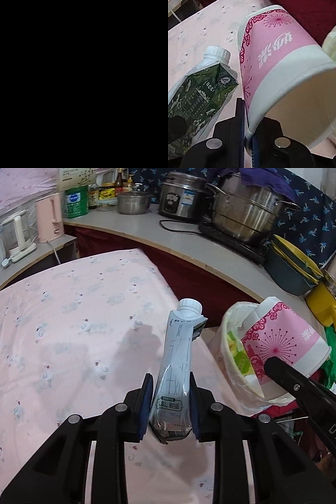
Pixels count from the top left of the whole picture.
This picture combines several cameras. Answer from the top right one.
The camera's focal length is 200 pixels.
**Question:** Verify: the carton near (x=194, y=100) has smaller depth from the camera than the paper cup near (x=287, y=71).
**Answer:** No.

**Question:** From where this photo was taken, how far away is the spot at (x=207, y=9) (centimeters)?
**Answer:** Around 51.3cm.

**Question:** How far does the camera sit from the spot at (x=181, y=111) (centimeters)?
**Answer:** Around 17.7cm.

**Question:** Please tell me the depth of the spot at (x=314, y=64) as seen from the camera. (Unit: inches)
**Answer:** Around 3.4in.

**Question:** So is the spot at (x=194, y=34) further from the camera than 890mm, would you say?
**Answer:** No.

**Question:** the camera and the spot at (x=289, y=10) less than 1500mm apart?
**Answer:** Yes.

